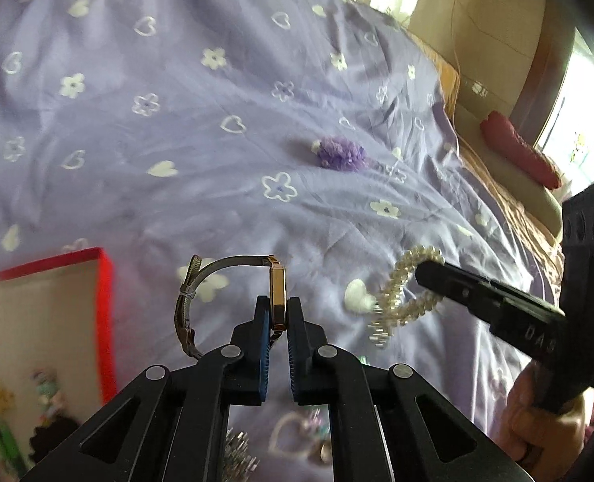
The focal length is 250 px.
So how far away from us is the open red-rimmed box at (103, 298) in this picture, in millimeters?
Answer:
The open red-rimmed box at (103, 298) sits 143 mm from the camera.
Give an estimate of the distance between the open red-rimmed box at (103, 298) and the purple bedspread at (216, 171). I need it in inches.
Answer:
The actual distance between the open red-rimmed box at (103, 298) and the purple bedspread at (216, 171) is close to 7.6 in.
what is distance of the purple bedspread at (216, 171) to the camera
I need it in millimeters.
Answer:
From the lens, the purple bedspread at (216, 171) is about 276 mm away.
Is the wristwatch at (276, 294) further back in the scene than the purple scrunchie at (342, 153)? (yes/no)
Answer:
no
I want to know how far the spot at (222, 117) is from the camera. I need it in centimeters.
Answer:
Along the camera's viewing axis, the spot at (222, 117) is 34.0 cm out.
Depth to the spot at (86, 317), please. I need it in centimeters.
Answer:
The spot at (86, 317) sits 14.2 cm from the camera.
